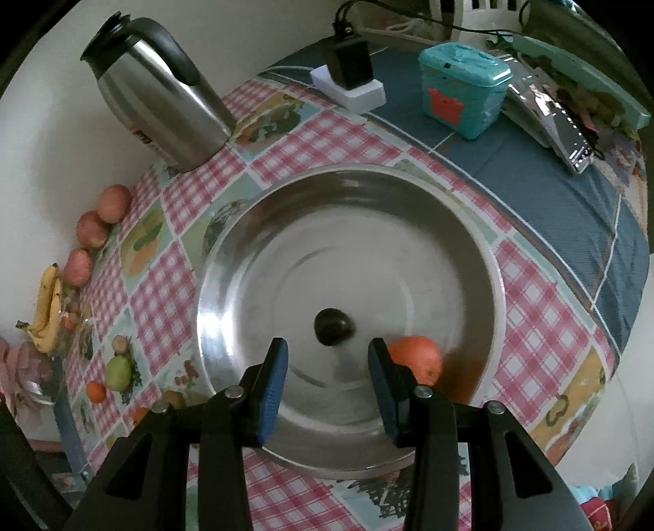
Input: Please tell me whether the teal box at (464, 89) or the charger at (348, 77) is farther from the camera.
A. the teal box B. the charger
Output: B. the charger
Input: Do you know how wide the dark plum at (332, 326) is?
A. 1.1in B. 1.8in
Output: A. 1.1in
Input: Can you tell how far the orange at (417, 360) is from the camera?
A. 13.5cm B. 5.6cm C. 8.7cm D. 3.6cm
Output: A. 13.5cm
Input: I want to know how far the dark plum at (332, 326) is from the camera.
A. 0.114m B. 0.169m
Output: B. 0.169m
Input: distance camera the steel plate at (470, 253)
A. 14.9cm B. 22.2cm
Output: A. 14.9cm
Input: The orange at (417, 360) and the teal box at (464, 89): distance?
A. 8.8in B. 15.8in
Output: A. 8.8in
